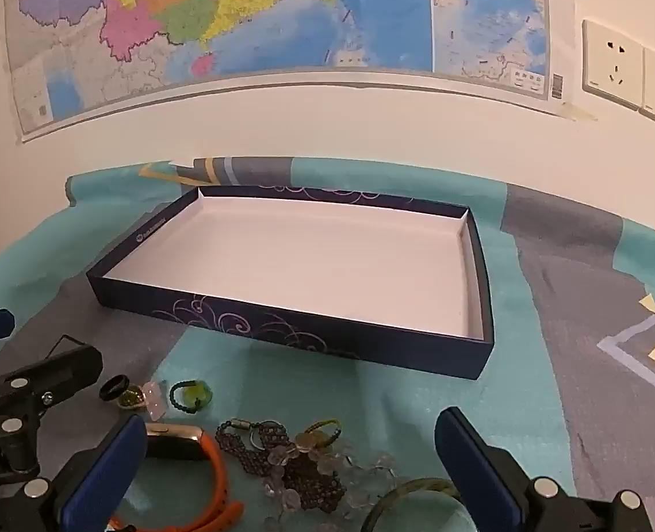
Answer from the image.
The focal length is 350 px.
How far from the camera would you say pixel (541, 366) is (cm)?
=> 19.6 cm
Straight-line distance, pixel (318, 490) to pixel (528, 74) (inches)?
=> 16.7 in
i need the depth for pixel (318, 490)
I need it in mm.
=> 128 mm
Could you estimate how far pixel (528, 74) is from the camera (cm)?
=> 30.2 cm
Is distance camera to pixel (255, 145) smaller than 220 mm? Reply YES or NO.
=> NO
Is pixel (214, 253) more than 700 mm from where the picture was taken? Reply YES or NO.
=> NO
